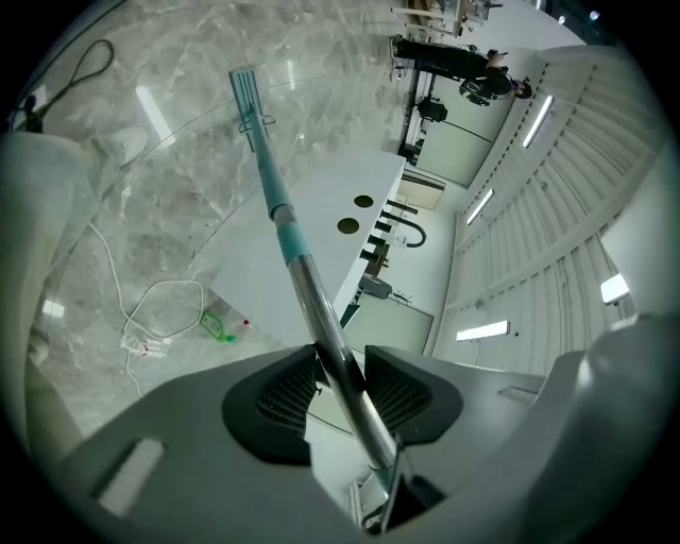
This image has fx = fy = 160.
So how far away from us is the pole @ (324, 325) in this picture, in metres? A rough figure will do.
0.1
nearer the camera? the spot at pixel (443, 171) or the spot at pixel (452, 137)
spot at pixel (452, 137)
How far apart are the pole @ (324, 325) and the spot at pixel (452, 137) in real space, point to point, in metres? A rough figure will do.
6.0
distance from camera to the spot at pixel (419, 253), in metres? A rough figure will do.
4.4
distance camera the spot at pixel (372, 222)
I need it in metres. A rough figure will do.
0.8
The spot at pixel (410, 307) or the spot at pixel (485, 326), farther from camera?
spot at pixel (410, 307)
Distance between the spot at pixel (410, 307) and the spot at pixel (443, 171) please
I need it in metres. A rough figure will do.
4.6
